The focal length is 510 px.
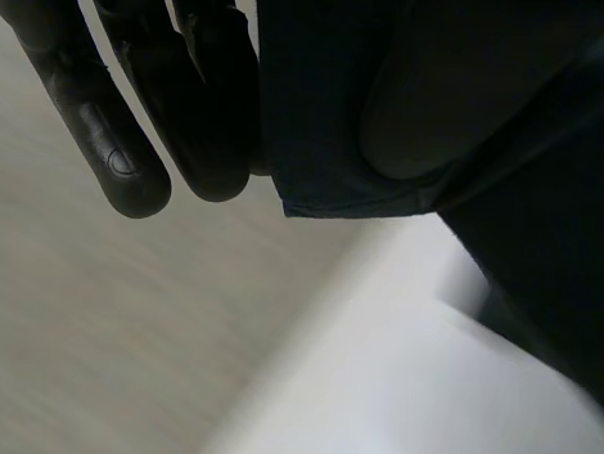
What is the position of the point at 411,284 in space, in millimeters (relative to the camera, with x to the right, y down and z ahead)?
(88, 46, 417)

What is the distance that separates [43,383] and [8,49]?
396mm

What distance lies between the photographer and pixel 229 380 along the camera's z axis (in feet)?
1.931

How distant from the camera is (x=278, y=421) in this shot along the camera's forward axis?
44.1 centimetres

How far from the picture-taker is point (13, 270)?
1.875 feet

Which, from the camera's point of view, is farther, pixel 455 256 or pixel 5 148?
pixel 5 148

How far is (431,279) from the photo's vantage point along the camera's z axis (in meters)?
0.404

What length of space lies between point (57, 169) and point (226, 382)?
320 mm

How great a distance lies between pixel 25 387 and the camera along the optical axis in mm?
591

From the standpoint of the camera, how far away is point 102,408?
62.3cm

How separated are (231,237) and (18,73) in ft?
1.041

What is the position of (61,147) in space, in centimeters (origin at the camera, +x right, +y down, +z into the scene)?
(-28.4, -9.4, 57.1)

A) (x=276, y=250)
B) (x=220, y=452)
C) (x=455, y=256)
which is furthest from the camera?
(x=276, y=250)

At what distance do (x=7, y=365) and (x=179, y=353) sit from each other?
202 mm

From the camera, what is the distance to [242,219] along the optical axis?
0.652m

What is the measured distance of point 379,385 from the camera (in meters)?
0.373

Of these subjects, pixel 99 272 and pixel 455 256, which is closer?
pixel 455 256

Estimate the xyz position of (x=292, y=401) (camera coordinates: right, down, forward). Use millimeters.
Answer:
(-9, 151, 443)

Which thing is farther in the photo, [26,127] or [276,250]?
[276,250]

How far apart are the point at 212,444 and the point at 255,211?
0.919ft

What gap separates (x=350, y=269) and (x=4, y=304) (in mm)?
404

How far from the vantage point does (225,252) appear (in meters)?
0.650

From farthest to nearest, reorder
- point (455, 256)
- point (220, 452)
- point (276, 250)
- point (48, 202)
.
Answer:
point (276, 250), point (48, 202), point (220, 452), point (455, 256)
